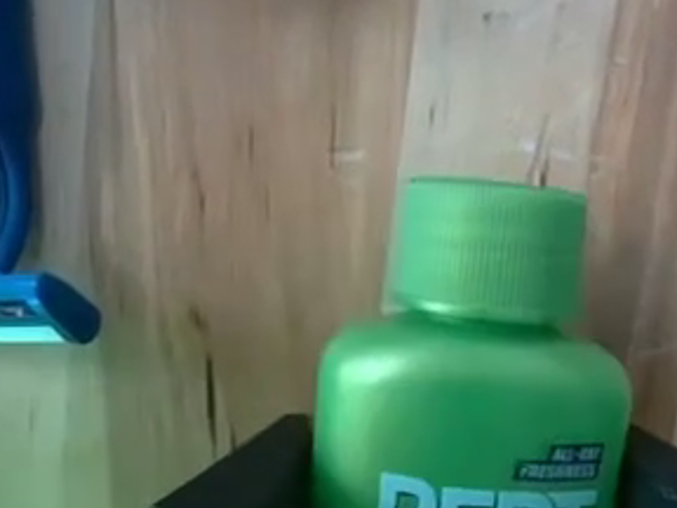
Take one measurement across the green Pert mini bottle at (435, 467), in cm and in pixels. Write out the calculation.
Physical size ≈ 3.6 cm
Edges: (313, 459), (617, 480)
Size in pixels = √((617 - 313)² + (480 - 459)²) = 305 px
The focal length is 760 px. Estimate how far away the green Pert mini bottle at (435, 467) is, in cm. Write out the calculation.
Depth = focal length × physical size / size in pixels = 760 × 3.6 / 305 = 9.0 cm
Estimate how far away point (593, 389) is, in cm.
8.6
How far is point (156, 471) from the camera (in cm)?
11.4
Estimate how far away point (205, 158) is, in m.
0.108
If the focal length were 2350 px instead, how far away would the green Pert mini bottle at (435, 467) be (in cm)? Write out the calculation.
Depth = focal length × physical size / size in pixels = 2350 × 3.6 / 305 = 27.7 cm
